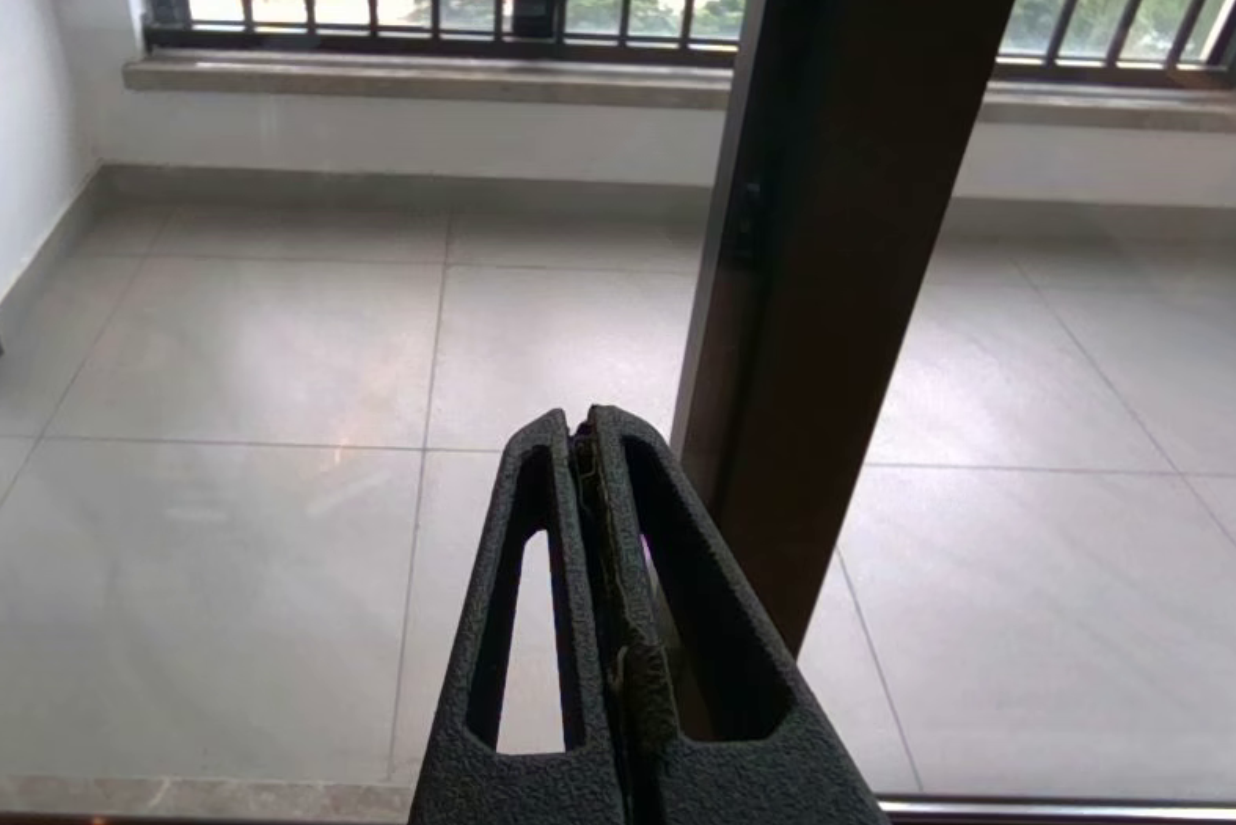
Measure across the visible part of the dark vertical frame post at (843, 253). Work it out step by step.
Real size ≈ 12.2 cm
Edge pixels: (714, 211), (921, 279)
Size in pixels = √((921 - 714)² + (279 - 211)²) = 218 px
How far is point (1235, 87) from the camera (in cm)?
210.8
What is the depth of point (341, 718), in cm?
122.1
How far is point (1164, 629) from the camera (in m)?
1.353
